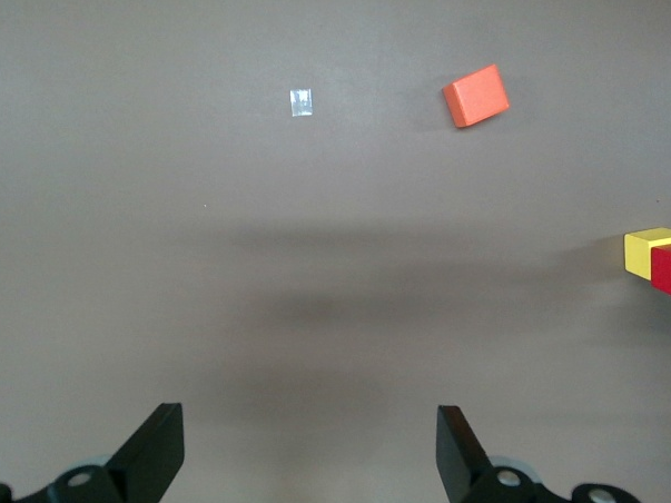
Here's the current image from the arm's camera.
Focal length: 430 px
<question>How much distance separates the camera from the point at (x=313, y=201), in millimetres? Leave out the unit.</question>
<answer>531</answer>
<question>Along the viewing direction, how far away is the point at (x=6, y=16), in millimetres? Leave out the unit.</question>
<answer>485</answer>
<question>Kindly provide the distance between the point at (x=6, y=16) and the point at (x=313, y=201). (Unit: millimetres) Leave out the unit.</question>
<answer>401</answer>
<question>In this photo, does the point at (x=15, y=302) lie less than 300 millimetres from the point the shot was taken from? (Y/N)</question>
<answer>N</answer>
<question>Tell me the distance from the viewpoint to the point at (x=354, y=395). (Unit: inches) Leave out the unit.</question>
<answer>23.5</answer>
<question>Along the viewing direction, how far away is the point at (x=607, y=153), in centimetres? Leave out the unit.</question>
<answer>50.9</answer>
